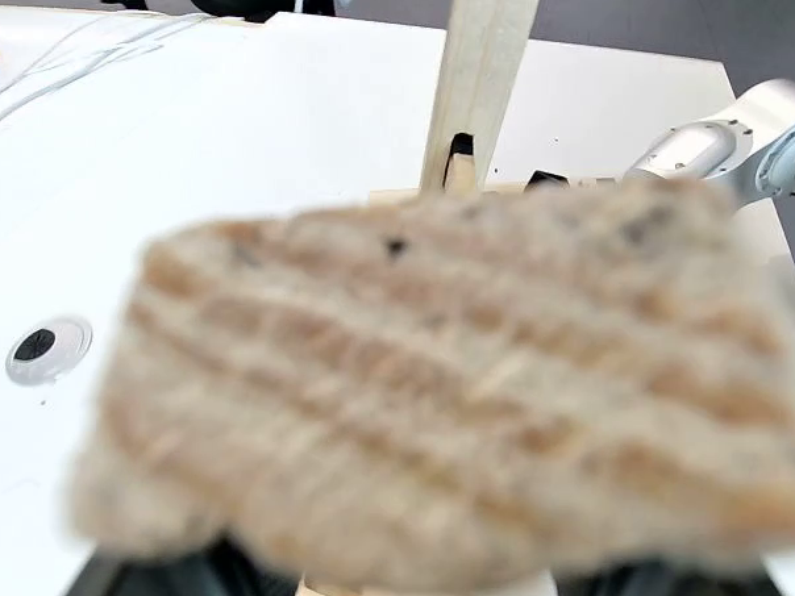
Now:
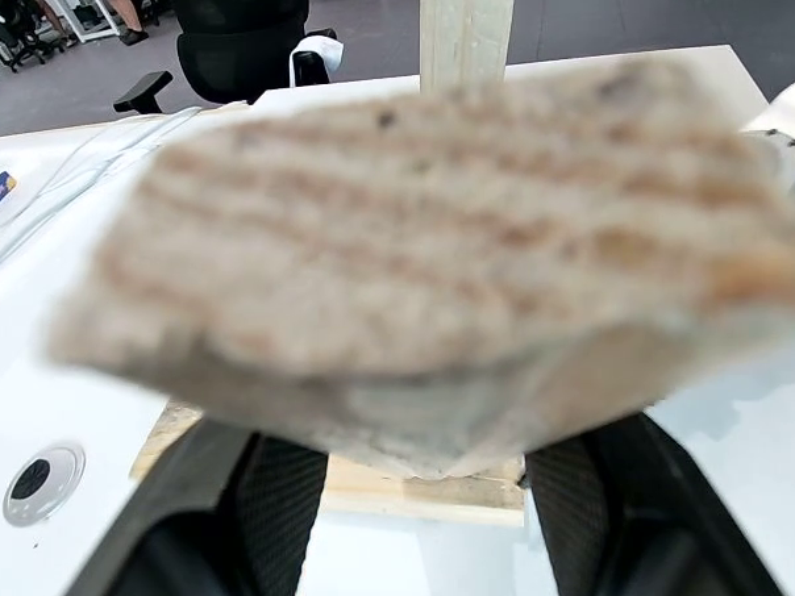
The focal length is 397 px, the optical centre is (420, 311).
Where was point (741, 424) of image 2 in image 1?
hidden
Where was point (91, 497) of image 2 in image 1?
hidden
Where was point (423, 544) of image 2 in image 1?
hidden
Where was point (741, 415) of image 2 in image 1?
hidden
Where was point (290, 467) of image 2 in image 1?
on the gripper
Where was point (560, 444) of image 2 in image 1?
on the gripper
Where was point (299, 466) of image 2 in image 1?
on the gripper
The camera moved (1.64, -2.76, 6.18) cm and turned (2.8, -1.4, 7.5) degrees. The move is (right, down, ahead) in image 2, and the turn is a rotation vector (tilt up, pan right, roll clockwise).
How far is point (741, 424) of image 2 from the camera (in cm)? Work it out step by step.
In image 1: hidden, so can't triangulate
Estimated depth: about 21.8 cm
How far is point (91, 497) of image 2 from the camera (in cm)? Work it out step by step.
In image 1: hidden, so can't triangulate
Estimated depth: about 22.8 cm
